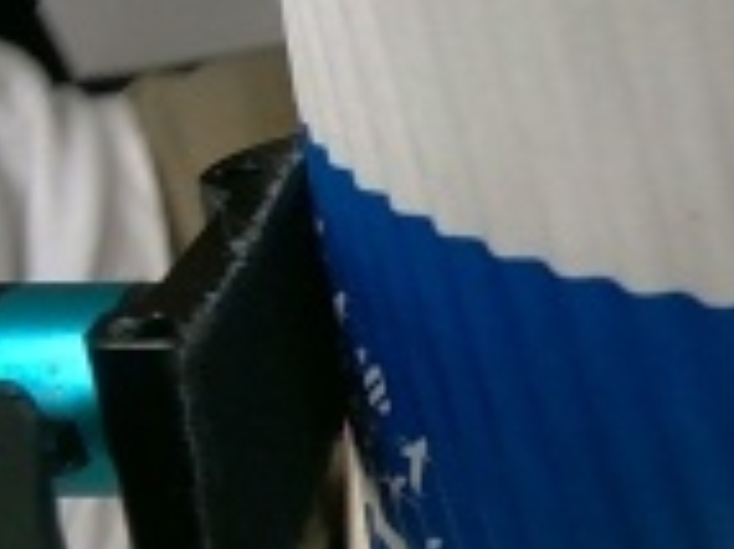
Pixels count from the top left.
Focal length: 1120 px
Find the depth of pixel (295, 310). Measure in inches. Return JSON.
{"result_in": 3.8}

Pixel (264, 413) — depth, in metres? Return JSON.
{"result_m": 0.091}

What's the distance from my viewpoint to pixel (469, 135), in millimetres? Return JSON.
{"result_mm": 68}

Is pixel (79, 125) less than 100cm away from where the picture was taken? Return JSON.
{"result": true}

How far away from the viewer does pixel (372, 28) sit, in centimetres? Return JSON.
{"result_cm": 7.0}

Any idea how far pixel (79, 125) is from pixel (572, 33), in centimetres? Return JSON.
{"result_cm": 35.7}

